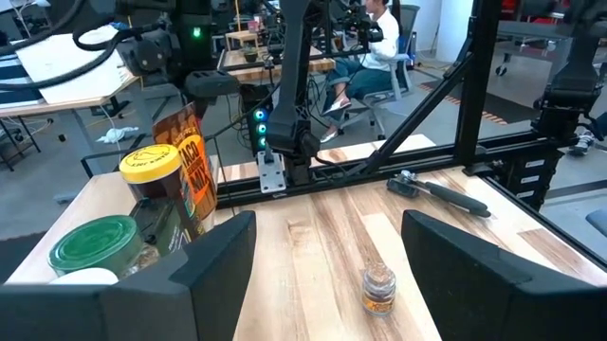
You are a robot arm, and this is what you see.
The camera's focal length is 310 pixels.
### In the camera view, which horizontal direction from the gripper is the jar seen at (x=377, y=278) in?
Right.

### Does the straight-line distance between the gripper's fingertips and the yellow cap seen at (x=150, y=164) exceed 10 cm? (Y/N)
Y.

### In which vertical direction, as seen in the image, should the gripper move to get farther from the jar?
Up.

